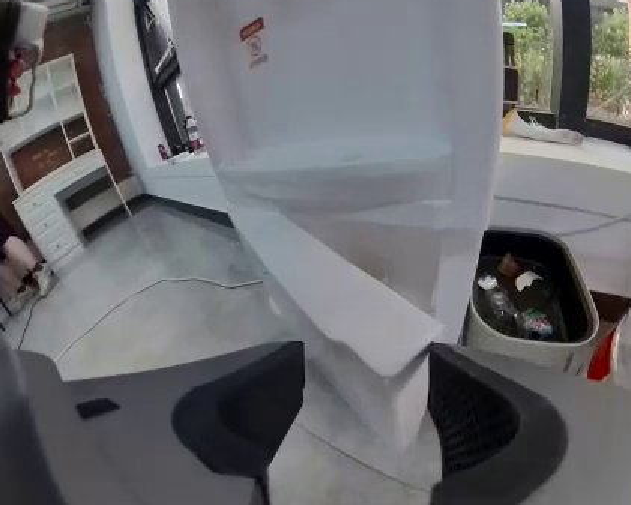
Of the spot at 472,57 and the spot at 208,114, the lower depth value goes to the spot at 472,57.
For the spot at 218,224 versus the spot at 223,253, the deeper object is the spot at 218,224.
When the spot at 292,108 and the spot at 397,123 are compared by distance to the camera, the closer is the spot at 397,123.
By my estimate, the spot at 346,130 is 17.1 cm from the camera.
The distance of the spot at 208,114 from the spot at 346,130 is about 16.9 cm.
Going straight from the spot at 218,224 to the spot at 472,57 covers 139.5 cm.
